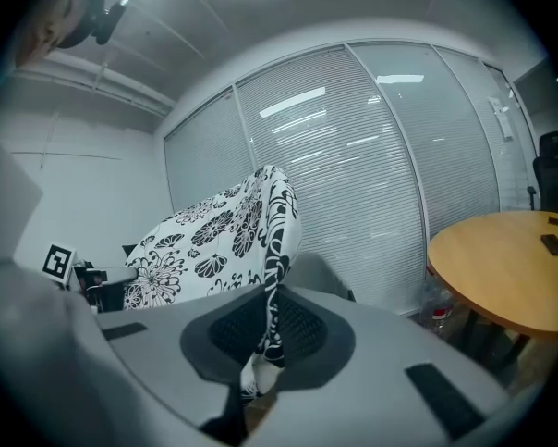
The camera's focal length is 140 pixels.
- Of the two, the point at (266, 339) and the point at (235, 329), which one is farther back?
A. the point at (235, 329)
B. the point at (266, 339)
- B.
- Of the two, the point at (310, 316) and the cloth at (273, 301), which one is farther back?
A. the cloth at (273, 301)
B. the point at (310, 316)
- A.
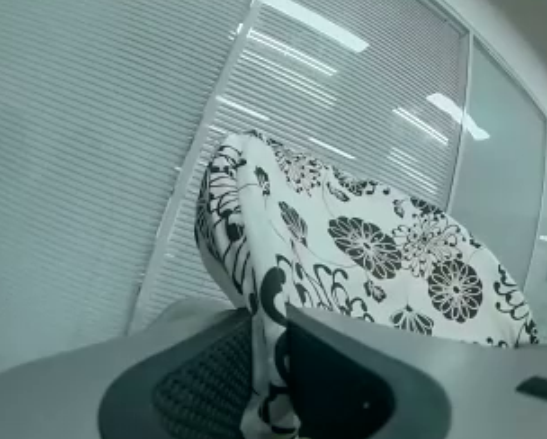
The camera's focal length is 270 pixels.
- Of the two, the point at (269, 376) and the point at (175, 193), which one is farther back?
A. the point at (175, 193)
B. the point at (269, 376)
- A.
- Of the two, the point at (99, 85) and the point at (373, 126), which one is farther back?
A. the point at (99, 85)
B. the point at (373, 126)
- B.
